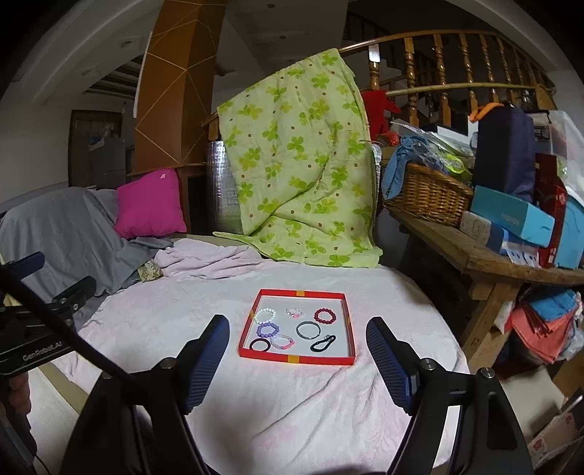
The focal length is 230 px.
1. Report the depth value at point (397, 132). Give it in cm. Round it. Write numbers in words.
seventy-five centimetres
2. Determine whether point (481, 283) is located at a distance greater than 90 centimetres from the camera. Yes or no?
no
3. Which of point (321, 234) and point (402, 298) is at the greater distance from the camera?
point (321, 234)
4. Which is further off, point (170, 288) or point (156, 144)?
point (156, 144)
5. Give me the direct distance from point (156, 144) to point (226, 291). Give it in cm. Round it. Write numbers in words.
ninety-six centimetres
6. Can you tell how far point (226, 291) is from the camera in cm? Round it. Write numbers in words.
seventy-five centimetres
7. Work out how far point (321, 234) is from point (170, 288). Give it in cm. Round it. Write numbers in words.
seventy-three centimetres
